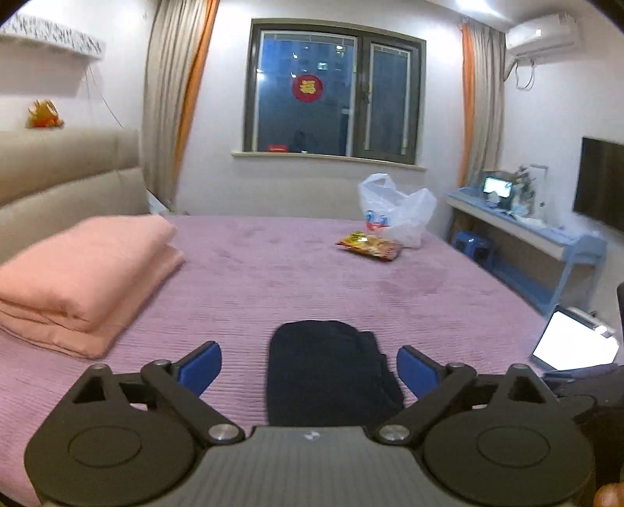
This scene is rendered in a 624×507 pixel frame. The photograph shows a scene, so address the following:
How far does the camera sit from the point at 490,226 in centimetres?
234.2

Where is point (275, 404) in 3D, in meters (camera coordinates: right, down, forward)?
(-0.054, 0.201, 0.418)

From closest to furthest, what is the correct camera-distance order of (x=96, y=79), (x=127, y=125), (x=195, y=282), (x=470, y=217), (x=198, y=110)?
1. (x=195, y=282)
2. (x=96, y=79)
3. (x=127, y=125)
4. (x=198, y=110)
5. (x=470, y=217)

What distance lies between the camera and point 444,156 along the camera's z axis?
2.295 metres

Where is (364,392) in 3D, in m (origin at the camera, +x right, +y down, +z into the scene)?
(0.088, 0.190, 0.438)

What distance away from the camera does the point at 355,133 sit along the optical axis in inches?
88.99

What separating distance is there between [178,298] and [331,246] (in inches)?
28.88

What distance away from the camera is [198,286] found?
0.901m

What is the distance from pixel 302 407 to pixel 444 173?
257.2cm

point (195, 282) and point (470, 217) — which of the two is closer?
point (195, 282)

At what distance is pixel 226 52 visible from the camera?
182.1cm

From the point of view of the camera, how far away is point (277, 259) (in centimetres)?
115.0

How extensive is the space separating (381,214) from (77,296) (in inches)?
54.10

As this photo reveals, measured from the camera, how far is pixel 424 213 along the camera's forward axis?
4.556 feet

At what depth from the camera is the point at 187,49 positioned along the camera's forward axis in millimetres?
1657

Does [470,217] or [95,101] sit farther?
[470,217]

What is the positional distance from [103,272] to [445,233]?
2.711m

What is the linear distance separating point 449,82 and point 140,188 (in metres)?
2.678

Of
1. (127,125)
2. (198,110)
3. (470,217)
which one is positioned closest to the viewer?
(127,125)

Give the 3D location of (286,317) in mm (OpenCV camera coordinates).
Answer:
(-62, 114, 767)

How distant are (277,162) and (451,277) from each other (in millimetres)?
1723

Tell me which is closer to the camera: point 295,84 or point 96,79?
point 96,79

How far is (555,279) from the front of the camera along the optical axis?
164.4 cm
